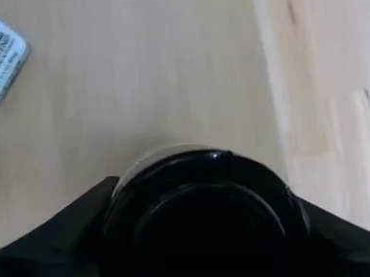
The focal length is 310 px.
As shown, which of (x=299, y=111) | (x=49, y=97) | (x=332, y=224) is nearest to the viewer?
(x=332, y=224)

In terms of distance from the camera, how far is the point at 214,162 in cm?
7.0

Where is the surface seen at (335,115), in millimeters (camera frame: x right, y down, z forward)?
(153, -24, 333)

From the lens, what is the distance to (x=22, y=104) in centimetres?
15.9

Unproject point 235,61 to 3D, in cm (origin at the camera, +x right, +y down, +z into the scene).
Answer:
(2.7, -4.2, 17.2)

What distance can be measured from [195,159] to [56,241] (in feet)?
0.111

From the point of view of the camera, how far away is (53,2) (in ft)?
0.526

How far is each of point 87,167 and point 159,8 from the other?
0.310ft

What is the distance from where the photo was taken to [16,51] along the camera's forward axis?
0.141 metres

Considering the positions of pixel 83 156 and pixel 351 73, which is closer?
pixel 83 156

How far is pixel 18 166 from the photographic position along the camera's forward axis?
16.0 centimetres

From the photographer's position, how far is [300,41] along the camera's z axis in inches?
12.94

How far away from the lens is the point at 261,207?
70mm

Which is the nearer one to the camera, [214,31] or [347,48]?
[214,31]

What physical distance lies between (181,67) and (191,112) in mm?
25

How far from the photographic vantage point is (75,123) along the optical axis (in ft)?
0.532

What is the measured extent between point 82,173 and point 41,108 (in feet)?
0.137

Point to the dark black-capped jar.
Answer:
(203,217)
